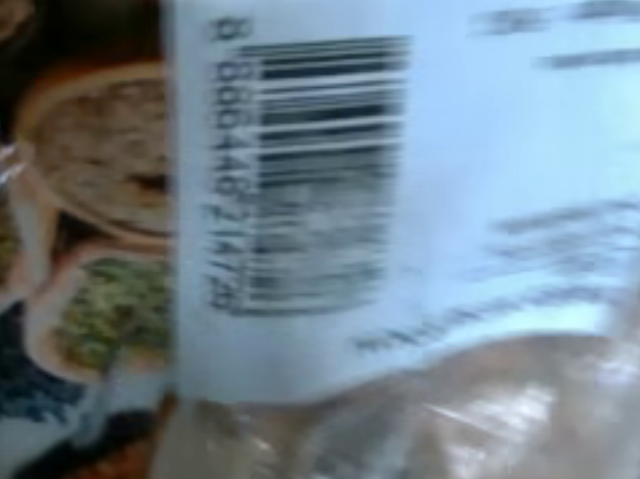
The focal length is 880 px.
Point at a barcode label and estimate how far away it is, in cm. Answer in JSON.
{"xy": [324, 84], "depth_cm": 8.8}
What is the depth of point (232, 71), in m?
0.084
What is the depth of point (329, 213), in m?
0.095
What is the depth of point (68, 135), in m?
0.081
